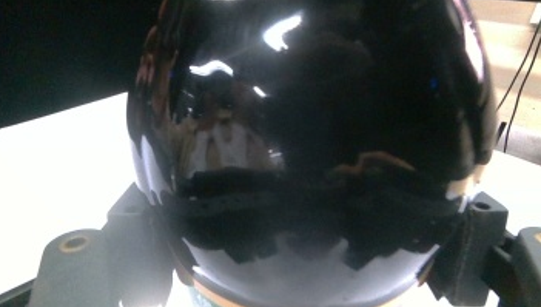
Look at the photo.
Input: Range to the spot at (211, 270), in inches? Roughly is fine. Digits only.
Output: 3
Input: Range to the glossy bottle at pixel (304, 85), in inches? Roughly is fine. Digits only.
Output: 2
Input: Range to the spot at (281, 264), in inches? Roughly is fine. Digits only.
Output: 3
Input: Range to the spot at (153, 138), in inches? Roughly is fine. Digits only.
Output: 3
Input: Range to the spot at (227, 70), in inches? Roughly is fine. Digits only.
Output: 2
